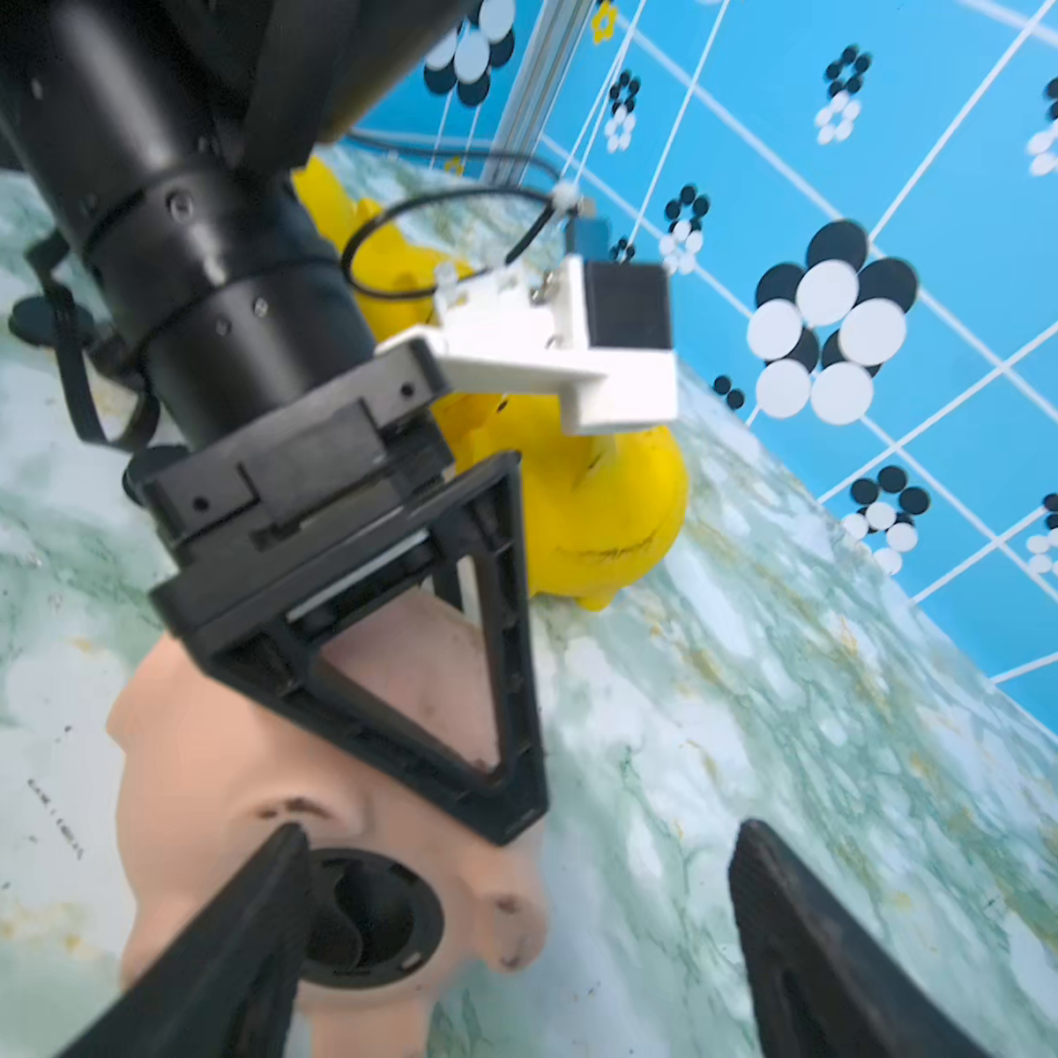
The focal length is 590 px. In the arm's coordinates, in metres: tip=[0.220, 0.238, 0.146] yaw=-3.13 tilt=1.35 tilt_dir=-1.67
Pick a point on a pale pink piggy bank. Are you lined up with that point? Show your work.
Pale pink piggy bank: pixel (229, 773)
Going straight down, the gripper lands at: (383, 965)
Offset right in the image: about -0.045 m
Offset up in the image: about 0.022 m
Image right, in the arm's axes = (cos(yaw), sin(yaw)) = (cos(-3.13), sin(-3.13)) = (-1.000, -0.012)
Image up, in the arm's axes = (-sin(yaw), cos(yaw)) = (0.012, -1.000)
Move = offset right * image right + offset up * image up = -0.045 * (-1.000, -0.012) + 0.022 * (0.012, -1.000) = (0.045, -0.021) m
Target = tip + move = (0.220, 0.238) + (0.045, -0.021) = (0.265, 0.217) m
Distance to move = sqrt(0.045^2 + (-0.021)^2) = 0.050 m
Lined up (within 0.02 m)? 0.050 >= 0.02, so no
